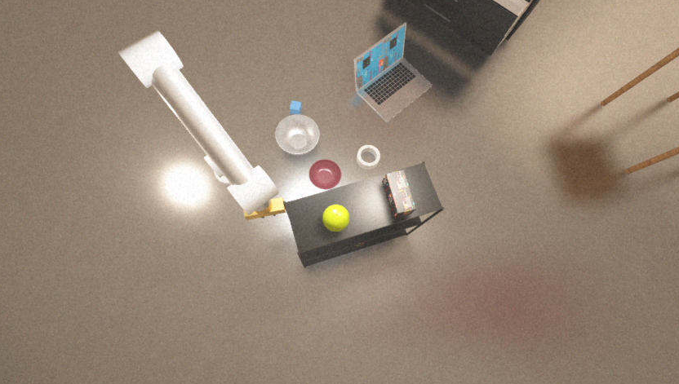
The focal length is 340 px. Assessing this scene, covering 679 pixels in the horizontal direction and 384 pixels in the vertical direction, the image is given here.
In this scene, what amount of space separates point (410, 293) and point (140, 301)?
109.3 cm

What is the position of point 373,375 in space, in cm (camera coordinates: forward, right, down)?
(132.7, 13.3, 71.8)

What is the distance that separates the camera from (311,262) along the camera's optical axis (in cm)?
143.2

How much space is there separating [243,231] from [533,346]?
1.299 meters

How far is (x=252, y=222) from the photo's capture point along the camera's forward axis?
1.479 m

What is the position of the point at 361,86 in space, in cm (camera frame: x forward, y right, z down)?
(168.9, 10.8, -52.4)

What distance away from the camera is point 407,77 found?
1735 mm

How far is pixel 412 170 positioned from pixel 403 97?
0.732 meters

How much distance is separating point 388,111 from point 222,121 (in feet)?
2.622

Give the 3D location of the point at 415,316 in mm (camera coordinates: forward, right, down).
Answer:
(1402, 316, 516)

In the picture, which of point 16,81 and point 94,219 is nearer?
point 94,219

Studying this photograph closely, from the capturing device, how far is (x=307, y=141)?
1606 millimetres

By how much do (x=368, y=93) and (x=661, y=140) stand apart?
1517 mm

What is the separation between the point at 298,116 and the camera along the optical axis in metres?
1.570

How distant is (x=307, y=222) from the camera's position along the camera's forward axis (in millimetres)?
1025

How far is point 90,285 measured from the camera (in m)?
1.366

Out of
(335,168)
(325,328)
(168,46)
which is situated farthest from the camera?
(335,168)

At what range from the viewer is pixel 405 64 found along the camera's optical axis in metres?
1.759

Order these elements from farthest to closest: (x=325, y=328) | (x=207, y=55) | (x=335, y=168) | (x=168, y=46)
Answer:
(x=207, y=55) > (x=335, y=168) > (x=325, y=328) > (x=168, y=46)

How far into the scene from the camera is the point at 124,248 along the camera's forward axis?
1.417 metres

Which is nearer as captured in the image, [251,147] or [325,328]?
[325,328]

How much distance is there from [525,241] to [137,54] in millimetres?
1606
